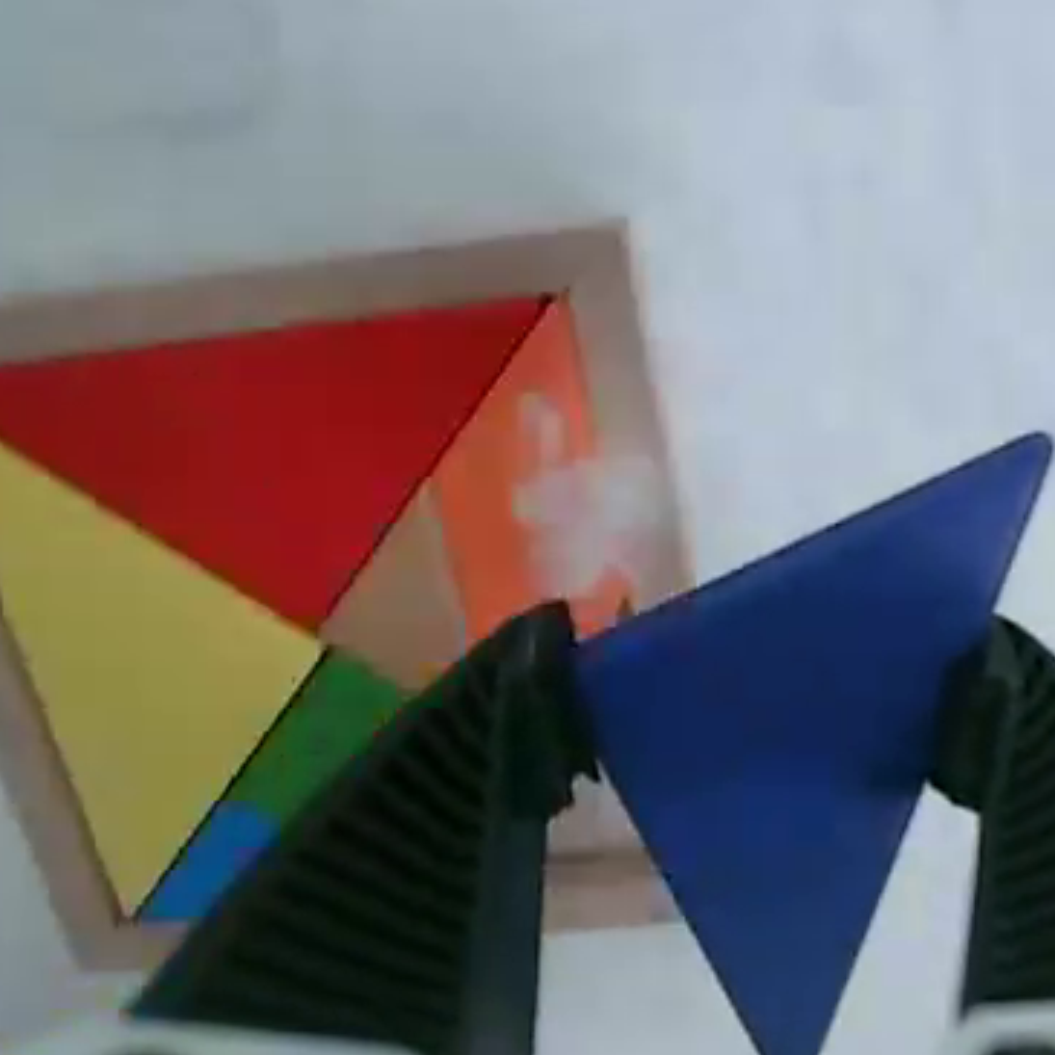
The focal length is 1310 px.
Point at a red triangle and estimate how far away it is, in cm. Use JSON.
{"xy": [270, 449], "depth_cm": 20.8}
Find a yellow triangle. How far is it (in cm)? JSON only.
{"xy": [160, 672], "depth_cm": 22.3}
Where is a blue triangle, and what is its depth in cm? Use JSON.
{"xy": [764, 706], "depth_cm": 12.5}
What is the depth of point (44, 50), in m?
0.192
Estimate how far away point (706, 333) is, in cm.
20.2
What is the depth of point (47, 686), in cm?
22.5
